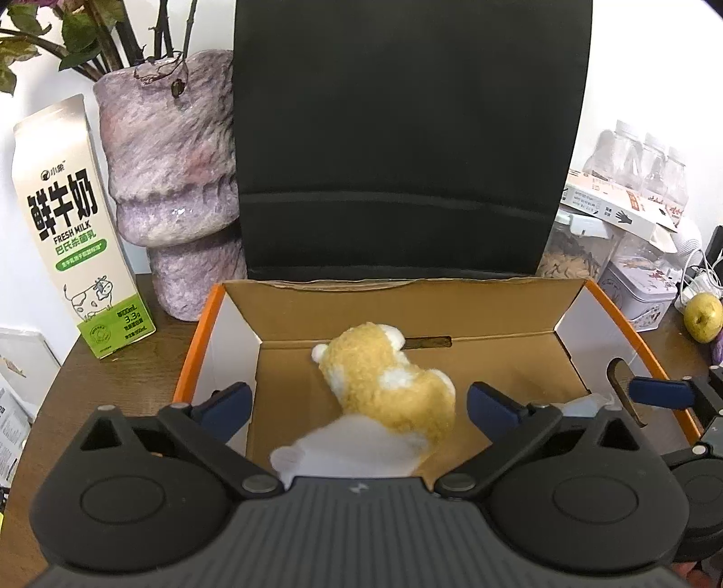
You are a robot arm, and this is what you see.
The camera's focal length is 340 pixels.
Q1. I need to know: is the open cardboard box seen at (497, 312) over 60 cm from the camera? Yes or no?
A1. No.

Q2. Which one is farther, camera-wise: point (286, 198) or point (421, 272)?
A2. Point (421, 272).

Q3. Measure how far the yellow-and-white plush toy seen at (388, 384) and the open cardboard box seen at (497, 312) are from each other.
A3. 14.2 cm.

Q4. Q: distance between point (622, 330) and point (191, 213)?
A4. 36.2 cm.

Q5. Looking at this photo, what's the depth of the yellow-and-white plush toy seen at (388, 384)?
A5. 19.2 cm.

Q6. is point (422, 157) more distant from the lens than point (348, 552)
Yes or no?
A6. Yes.

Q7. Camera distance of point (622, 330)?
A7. 22.1 cm.

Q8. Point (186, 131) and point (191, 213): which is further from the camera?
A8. Point (191, 213).

